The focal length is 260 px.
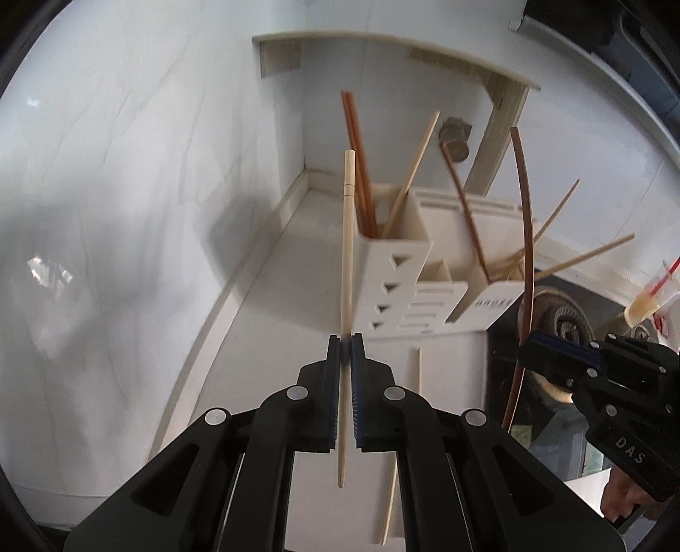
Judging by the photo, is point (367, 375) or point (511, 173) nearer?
point (367, 375)

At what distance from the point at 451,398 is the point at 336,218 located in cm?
33.9

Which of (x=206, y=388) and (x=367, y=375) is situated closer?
(x=367, y=375)

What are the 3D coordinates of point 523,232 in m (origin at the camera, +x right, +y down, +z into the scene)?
(0.200, -0.054, 0.237)

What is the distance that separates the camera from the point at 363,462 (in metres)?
0.232

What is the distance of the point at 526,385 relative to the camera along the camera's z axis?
0.283m

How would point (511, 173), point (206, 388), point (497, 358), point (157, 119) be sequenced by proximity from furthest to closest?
point (511, 173)
point (497, 358)
point (206, 388)
point (157, 119)

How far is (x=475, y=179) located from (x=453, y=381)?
11.17 inches

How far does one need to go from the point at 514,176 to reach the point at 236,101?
438mm

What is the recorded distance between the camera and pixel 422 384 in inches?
11.40

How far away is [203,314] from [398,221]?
0.234m

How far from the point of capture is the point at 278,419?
2.61 inches

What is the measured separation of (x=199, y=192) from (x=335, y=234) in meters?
0.247

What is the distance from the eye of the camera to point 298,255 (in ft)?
1.287

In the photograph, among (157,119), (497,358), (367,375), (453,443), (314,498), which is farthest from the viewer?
(497,358)

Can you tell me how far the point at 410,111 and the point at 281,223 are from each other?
27.5 centimetres

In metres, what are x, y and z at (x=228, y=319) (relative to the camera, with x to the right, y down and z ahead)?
(-0.148, 0.048, 0.307)

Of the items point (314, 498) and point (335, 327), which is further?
point (335, 327)

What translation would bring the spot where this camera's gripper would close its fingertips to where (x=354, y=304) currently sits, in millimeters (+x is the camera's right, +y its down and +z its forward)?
(10, -12, 118)

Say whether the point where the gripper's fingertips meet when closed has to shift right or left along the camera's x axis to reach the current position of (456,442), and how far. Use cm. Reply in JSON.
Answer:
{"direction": "right", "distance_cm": 3.3}

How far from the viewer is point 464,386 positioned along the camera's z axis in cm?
28.8

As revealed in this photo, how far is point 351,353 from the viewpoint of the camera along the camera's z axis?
110 mm

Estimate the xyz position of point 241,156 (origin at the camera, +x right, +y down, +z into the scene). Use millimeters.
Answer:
(-117, -142, 259)

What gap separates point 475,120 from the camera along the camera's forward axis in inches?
12.28

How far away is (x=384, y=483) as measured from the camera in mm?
217

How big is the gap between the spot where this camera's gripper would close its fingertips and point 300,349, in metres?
0.191

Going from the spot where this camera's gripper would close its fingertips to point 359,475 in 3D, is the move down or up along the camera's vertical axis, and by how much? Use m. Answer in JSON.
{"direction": "down", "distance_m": 0.174}
